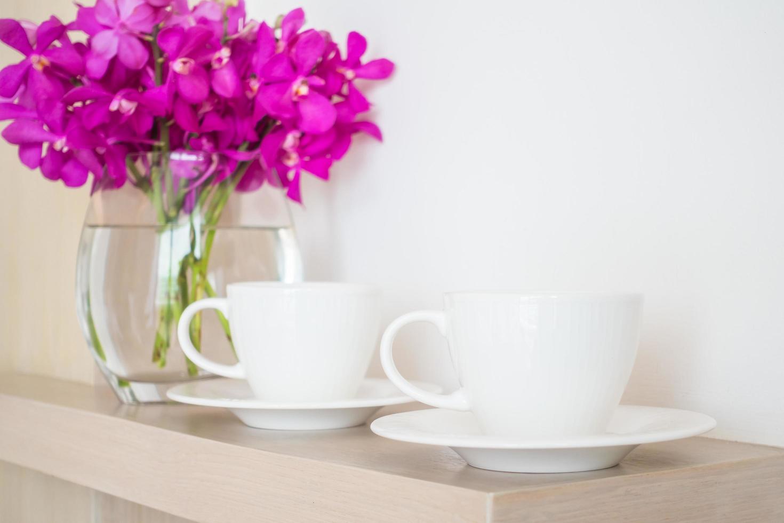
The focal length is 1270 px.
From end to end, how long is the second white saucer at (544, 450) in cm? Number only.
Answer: 14.5
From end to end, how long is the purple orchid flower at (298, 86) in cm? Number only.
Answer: 6.2
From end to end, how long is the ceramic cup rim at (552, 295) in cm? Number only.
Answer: 8.5
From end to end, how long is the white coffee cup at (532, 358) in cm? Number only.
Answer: 10.9
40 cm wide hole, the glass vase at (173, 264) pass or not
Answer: yes
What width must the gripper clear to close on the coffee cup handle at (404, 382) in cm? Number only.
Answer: 3.3
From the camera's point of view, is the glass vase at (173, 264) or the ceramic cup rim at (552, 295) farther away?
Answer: glass vase
